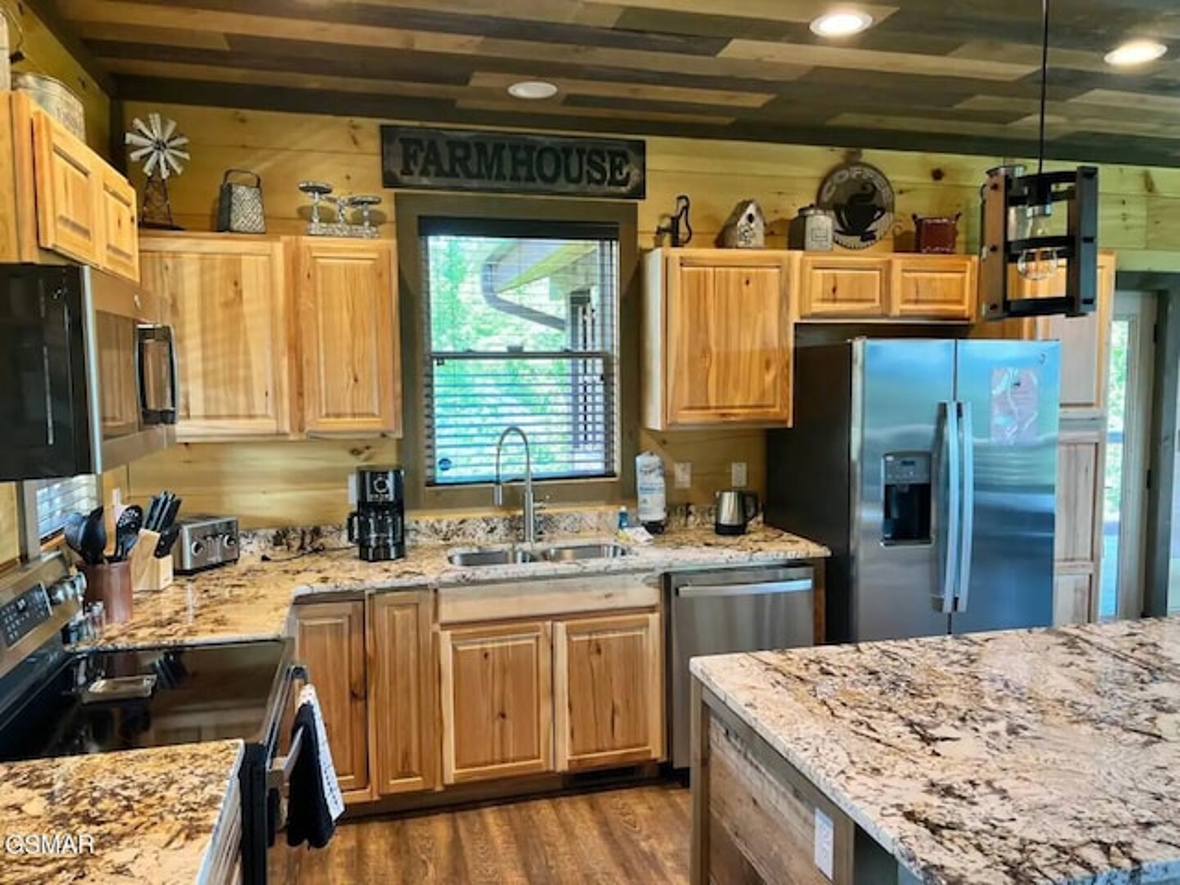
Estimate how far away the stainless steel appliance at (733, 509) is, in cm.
365.0
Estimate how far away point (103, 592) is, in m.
2.406
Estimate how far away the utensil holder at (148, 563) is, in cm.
271.9
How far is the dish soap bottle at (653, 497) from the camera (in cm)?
364.6
